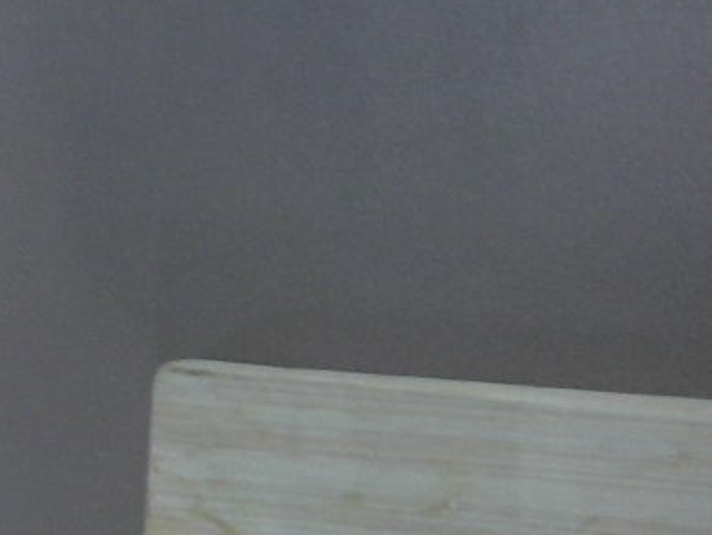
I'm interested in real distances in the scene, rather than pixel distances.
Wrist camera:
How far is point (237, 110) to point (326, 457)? 8.6 cm
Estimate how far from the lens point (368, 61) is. 20.3 cm
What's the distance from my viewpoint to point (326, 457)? 17.6 cm
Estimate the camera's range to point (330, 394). 17.7 cm
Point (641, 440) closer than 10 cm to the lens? No
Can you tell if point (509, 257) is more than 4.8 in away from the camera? Yes
